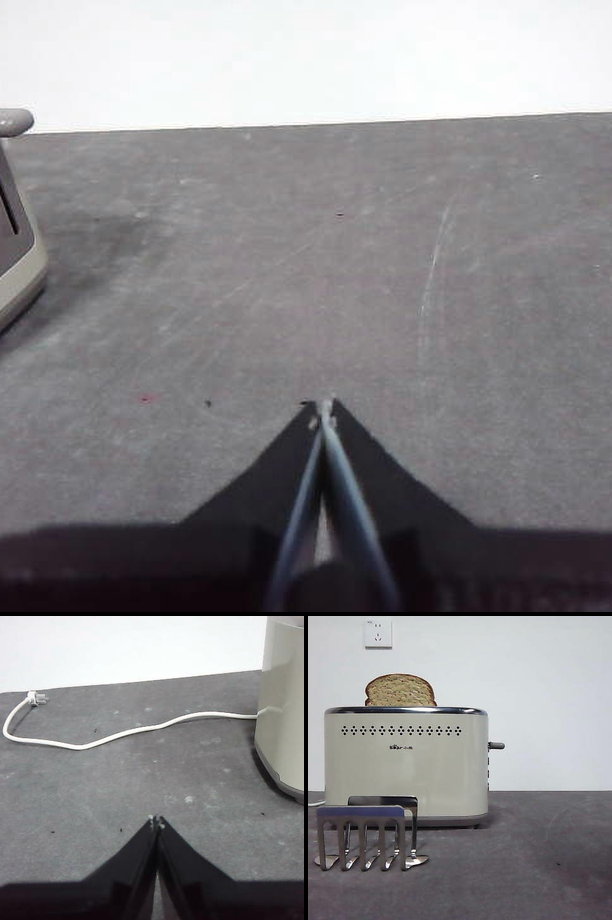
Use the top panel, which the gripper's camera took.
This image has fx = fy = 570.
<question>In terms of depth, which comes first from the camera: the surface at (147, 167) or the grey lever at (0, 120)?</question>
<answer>grey lever at (0, 120)</answer>
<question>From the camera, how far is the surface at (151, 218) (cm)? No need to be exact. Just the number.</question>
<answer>53</answer>
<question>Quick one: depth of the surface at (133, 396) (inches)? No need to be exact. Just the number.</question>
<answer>13</answer>
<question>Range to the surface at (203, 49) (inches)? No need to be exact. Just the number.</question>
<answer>28</answer>
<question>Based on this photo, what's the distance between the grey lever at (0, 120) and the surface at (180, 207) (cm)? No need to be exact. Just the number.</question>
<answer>22</answer>
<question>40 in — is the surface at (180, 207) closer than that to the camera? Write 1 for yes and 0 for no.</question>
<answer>1</answer>
